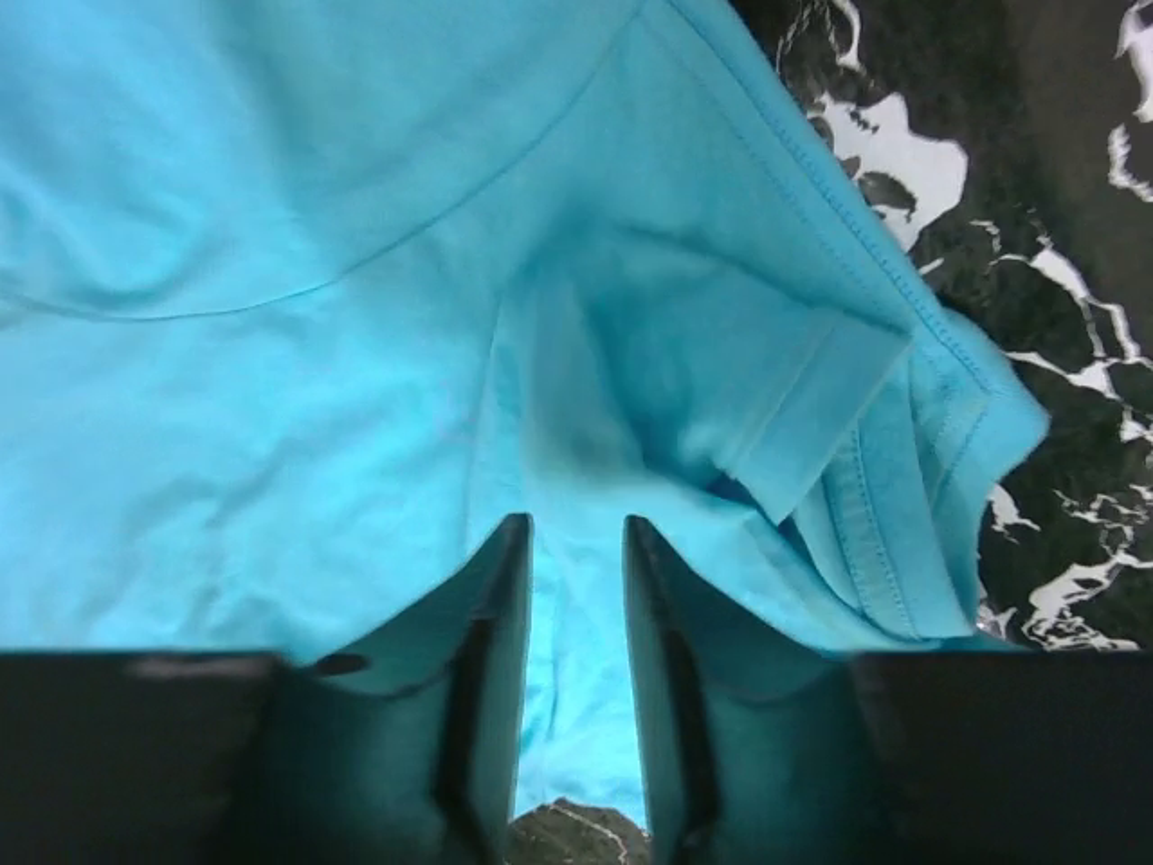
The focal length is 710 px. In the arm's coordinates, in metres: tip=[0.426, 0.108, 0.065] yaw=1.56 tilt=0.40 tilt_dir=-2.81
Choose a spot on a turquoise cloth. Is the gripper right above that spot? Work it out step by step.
Turquoise cloth: at (370, 278)
Where the gripper would land: (592, 466)
Gap right in the image ≈ -0.061 m
Gap up in the image ≈ 0.038 m
Image right, in the arm's axes = (cos(yaw), sin(yaw)) = (cos(1.56), sin(1.56)) = (0.011, 1.000)
Image up, in the arm's axes = (-sin(yaw), cos(yaw)) = (-1.000, 0.011)
Move = gap right * image right + gap up * image up = -0.061 * (0.011, 1.000) + 0.038 * (-1.000, 0.011) = (-0.039, -0.061) m
New position = tip + move = (0.426, 0.108) + (-0.039, -0.061) = (0.387, 0.047) m
Length of the move = sqrt((-0.039)^2 + (-0.061)^2) = 0.072 m
Lined up (within 0.02 m)? 0.072 >= 0.02, so no
